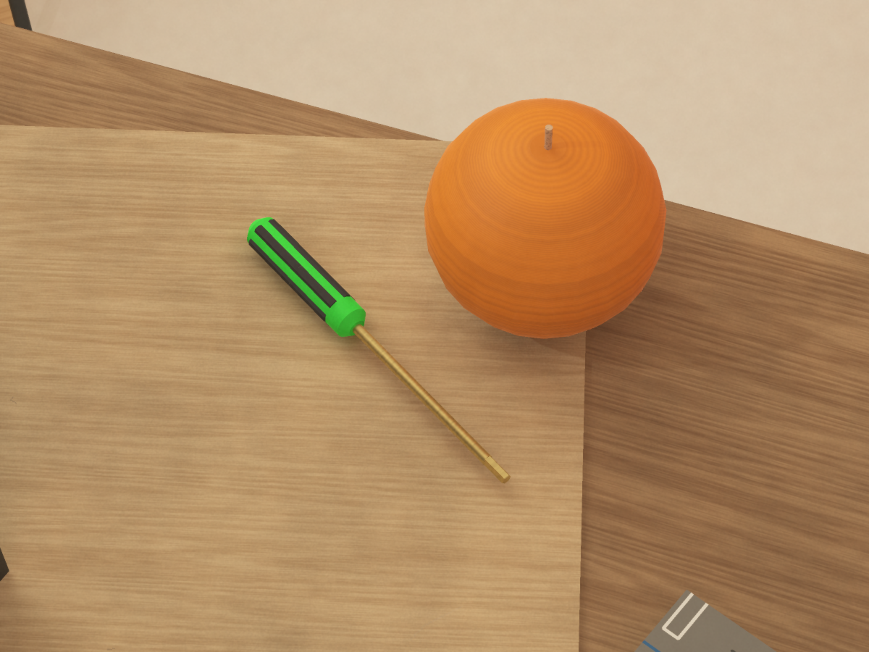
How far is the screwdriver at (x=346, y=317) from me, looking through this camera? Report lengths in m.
0.73
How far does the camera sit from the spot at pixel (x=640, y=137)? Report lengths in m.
1.86
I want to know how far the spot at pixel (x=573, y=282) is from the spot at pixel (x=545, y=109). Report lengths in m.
0.06
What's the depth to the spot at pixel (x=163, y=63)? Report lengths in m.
1.92
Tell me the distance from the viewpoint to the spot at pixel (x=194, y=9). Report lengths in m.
1.96
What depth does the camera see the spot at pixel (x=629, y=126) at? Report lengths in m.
1.87
